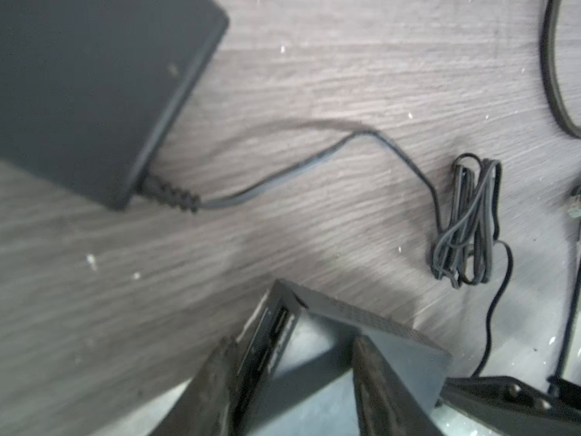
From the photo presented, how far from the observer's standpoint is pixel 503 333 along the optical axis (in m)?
0.212

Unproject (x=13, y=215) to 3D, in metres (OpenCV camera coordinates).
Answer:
(-0.071, -0.001, 0.066)

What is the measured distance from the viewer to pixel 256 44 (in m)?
0.084

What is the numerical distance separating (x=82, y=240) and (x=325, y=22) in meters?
0.106

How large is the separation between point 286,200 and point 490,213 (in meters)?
0.110

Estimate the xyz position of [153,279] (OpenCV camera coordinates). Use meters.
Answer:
(-0.045, 0.018, 0.085)

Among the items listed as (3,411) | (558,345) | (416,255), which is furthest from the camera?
(558,345)

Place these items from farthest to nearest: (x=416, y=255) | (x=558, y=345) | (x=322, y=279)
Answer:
(x=558, y=345), (x=416, y=255), (x=322, y=279)

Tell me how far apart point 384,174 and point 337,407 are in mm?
92

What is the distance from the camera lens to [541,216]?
8.19 inches

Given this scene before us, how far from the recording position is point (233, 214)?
9.2 centimetres

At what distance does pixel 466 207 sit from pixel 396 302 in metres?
0.060

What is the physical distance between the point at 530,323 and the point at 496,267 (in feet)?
0.319

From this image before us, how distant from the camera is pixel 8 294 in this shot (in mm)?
69

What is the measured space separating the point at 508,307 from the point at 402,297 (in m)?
0.131

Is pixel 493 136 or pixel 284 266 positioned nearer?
pixel 284 266

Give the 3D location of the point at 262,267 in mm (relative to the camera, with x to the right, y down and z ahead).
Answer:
(-11, 18, 102)

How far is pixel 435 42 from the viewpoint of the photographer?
0.121 meters

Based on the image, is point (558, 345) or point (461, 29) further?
point (558, 345)

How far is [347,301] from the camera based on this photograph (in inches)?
4.97

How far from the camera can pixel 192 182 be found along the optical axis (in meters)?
0.084

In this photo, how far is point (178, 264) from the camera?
8.7 centimetres

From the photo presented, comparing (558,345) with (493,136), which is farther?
(558,345)
